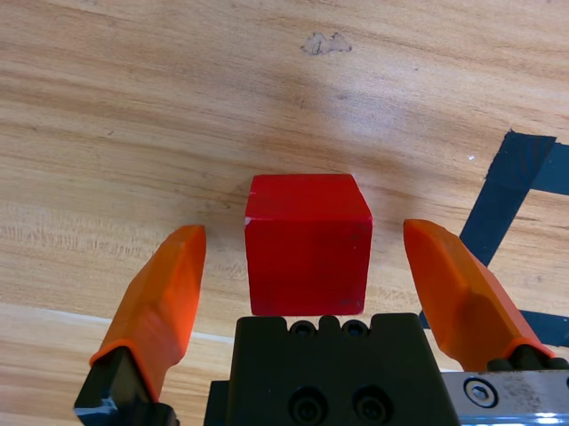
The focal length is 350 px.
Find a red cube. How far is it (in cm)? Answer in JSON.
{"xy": [307, 242], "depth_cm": 10.7}
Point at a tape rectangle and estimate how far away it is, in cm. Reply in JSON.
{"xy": [524, 204], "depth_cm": 14.9}
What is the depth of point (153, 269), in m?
0.105
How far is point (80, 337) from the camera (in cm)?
18.6
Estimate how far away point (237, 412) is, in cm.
6.2
